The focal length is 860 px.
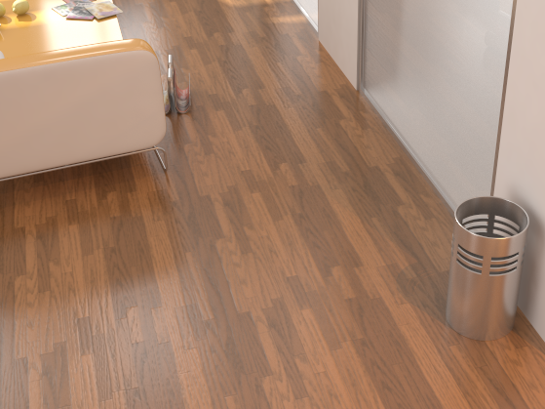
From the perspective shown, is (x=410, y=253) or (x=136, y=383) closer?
(x=136, y=383)

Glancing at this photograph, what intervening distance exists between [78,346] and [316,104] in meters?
1.97

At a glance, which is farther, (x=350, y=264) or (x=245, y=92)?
(x=245, y=92)

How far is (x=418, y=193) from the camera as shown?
3.83 meters

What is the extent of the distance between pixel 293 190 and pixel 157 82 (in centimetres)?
77

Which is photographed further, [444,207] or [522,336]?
[444,207]

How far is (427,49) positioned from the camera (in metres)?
3.65

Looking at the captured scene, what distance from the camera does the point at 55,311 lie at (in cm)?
328

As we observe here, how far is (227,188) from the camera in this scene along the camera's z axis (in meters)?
3.91

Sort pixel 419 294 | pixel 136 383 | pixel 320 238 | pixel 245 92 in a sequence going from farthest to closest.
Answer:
1. pixel 245 92
2. pixel 320 238
3. pixel 419 294
4. pixel 136 383

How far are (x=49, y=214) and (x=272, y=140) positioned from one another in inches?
44.5

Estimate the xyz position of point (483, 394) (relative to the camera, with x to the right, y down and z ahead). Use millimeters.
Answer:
(692, 623, 2869)

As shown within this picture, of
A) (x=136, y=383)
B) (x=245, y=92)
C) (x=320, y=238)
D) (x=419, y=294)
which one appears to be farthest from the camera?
(x=245, y=92)

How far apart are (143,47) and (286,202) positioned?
91 centimetres

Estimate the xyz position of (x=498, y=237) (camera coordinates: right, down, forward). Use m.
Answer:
(0.81, 0.12, 3.09)

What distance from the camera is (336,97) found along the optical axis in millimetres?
4599

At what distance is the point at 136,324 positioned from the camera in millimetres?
3208

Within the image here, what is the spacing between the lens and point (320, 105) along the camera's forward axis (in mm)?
4525

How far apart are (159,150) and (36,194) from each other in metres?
0.62

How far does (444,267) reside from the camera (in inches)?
134

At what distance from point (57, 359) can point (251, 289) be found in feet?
2.46

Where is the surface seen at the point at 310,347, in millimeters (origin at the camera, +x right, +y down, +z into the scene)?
(135, 502, 3075)

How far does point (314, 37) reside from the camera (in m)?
5.25
